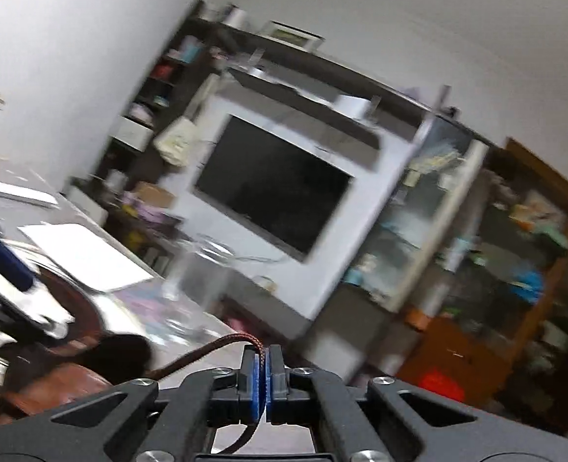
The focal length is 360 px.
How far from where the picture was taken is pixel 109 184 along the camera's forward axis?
2.525m

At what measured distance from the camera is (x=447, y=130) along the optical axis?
1.917 m

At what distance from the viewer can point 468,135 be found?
1.884 m

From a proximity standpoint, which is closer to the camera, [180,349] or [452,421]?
[452,421]

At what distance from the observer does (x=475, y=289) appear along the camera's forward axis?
94.78 inches

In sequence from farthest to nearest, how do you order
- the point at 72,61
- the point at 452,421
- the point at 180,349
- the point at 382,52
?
the point at 382,52, the point at 72,61, the point at 180,349, the point at 452,421

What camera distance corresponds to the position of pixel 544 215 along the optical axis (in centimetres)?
229.1

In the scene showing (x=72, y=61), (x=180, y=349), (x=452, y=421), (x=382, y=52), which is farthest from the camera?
(x=382, y=52)

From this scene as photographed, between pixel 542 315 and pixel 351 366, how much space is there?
5.289ft

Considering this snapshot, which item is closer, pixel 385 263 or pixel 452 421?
pixel 452 421

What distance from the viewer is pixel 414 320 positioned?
2130 millimetres

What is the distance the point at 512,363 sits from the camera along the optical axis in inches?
90.15

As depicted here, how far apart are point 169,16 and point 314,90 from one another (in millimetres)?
1225

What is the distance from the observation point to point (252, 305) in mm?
2012

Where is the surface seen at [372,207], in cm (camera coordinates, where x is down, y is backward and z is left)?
(-15.4, -229.7, -56.5)

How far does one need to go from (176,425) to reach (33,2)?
88.66 inches

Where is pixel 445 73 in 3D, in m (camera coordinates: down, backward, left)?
(-1.095, -2.175, -1.112)

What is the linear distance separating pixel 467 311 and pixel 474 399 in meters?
0.668

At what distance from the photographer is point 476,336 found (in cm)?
234.9

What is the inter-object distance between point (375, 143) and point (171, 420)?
2.347m

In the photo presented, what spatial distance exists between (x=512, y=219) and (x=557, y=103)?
0.978 meters

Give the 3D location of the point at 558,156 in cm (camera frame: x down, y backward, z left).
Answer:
(-57.8, -202.4, -194.9)

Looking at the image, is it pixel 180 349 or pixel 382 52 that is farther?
pixel 382 52
